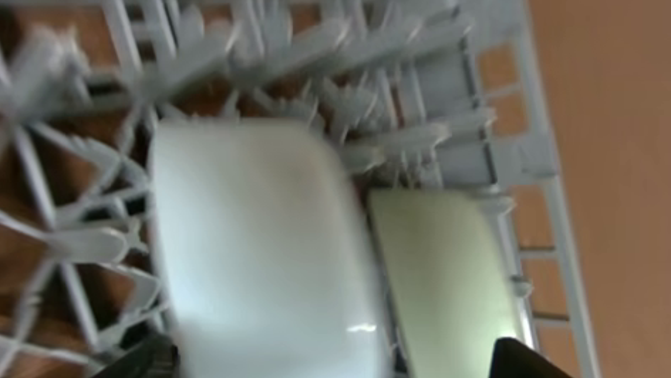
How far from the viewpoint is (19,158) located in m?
0.18

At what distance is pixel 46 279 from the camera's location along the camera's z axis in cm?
18.0

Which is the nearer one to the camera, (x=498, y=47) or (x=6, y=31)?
(x=6, y=31)

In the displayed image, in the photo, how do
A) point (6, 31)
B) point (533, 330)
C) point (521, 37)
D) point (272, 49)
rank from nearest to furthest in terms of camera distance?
point (6, 31)
point (272, 49)
point (521, 37)
point (533, 330)

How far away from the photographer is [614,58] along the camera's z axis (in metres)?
0.35

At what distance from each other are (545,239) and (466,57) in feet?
0.46

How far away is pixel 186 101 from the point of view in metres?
0.23

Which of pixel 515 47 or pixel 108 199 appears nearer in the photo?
pixel 108 199

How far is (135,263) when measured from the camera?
0.667 ft

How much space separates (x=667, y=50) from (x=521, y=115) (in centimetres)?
12.4

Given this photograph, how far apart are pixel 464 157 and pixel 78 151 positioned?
0.801ft

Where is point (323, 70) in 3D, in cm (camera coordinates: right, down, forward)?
(-0.7, -7.1, 27.6)

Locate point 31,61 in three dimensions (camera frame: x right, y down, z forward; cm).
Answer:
(-11.0, -4.6, 16.5)

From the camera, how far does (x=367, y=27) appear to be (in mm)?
313

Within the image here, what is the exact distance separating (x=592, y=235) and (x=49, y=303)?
1.264 ft

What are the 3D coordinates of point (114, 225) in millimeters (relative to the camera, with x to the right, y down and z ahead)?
(-94, 15, 196)

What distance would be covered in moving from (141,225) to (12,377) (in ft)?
0.24

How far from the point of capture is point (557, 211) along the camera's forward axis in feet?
1.03

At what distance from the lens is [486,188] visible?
331mm

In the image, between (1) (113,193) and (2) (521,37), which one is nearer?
(1) (113,193)

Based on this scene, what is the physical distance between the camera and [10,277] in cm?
17.3

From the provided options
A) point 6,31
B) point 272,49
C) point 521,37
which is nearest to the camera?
point 6,31

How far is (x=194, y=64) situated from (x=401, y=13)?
6.94 inches
